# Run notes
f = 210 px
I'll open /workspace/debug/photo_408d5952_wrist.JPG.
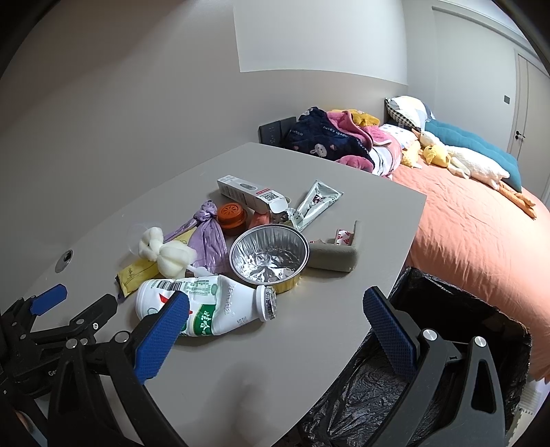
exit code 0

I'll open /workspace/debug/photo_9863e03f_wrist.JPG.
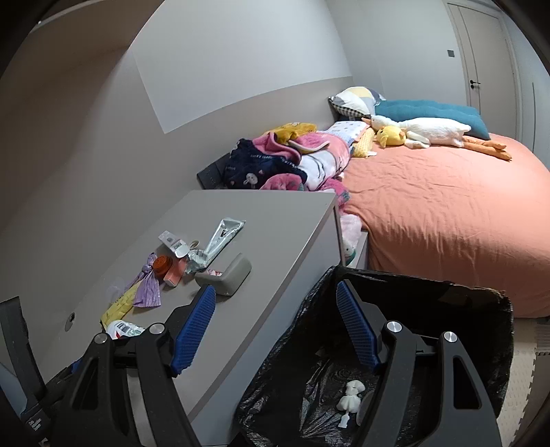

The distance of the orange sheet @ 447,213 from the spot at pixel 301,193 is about 641 mm.
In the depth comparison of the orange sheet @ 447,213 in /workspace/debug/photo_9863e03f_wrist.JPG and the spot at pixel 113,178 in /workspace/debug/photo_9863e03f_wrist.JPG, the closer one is the spot at pixel 113,178 in /workspace/debug/photo_9863e03f_wrist.JPG.
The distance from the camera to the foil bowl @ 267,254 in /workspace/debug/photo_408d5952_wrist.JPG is 248 mm.
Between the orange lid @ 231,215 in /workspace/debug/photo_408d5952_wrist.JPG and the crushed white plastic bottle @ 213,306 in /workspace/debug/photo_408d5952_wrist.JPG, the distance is 129 mm.
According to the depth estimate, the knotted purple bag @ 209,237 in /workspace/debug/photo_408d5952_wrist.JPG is 260 mm from the camera.
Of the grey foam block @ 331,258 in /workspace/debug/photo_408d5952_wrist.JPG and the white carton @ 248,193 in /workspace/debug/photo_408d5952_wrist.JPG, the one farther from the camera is the white carton.
